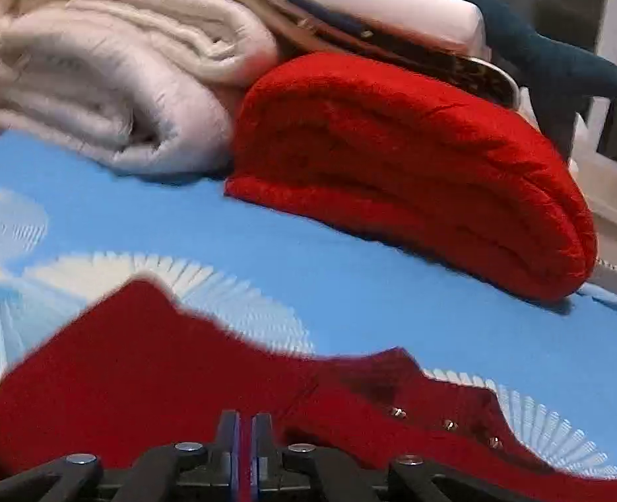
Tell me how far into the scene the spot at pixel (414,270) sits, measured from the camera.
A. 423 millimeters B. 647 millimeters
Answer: B
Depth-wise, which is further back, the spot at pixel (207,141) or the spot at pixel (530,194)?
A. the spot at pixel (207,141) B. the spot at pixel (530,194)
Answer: A
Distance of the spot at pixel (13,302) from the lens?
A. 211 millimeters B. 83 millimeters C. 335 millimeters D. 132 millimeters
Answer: C
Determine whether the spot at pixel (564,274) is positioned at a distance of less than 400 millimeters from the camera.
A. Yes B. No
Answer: B
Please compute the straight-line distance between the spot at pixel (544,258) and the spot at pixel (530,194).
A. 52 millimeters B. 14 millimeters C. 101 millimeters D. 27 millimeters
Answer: C
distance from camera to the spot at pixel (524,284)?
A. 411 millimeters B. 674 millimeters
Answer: B
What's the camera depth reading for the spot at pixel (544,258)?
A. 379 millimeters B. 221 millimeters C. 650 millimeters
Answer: C
